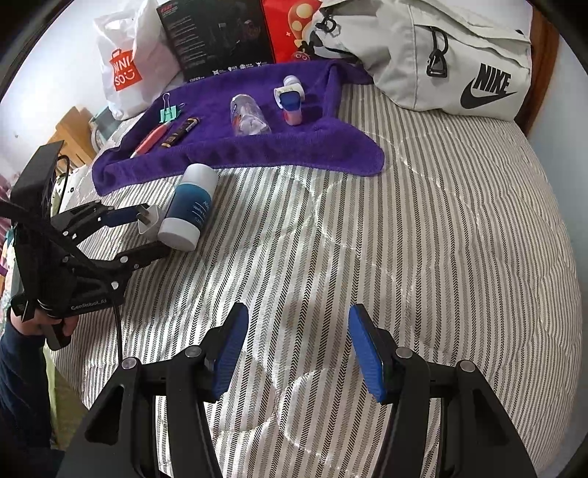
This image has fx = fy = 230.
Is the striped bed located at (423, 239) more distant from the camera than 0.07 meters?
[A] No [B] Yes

B

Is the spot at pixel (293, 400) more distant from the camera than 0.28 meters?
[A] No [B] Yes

A

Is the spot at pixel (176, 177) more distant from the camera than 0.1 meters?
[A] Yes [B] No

A

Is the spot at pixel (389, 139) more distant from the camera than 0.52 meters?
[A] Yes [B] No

B

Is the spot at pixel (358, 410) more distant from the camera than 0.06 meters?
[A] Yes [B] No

A

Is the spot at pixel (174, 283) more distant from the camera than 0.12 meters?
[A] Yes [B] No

A

